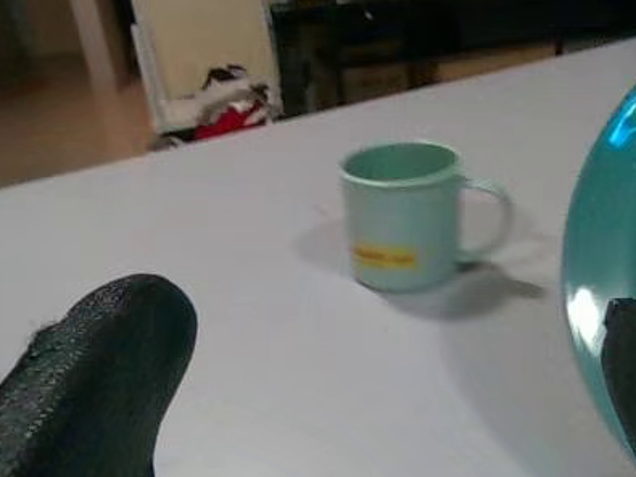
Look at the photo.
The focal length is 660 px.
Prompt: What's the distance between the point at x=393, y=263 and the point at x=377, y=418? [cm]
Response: It's about 11.1 cm.

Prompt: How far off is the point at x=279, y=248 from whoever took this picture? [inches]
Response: It's roughly 18.6 in from the lens.

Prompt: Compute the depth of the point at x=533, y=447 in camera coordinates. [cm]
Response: It's roughly 27.6 cm from the lens.

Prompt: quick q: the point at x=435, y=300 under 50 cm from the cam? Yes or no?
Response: yes

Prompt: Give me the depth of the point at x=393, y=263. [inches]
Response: Looks like 15.4 in.

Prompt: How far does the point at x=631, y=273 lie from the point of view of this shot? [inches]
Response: Roughly 9.9 in.

